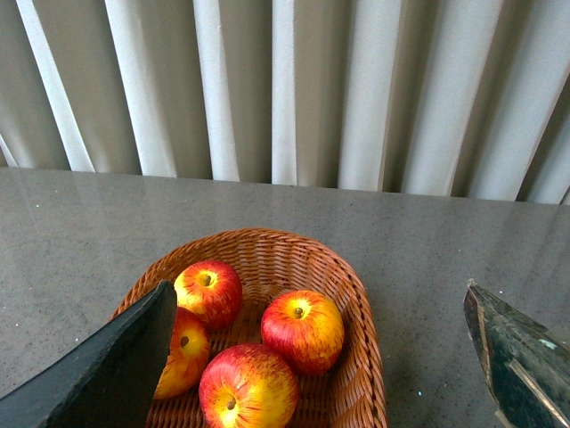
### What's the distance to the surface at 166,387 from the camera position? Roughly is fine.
278 mm

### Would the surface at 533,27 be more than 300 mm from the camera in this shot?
Yes

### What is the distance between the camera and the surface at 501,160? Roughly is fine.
623 mm

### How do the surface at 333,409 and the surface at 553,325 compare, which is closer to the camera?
The surface at 333,409

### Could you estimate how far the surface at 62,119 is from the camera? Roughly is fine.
672 mm

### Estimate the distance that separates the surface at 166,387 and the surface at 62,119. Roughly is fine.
606 mm

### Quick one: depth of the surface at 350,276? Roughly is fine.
362 mm

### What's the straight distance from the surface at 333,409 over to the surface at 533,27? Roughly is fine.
594 mm

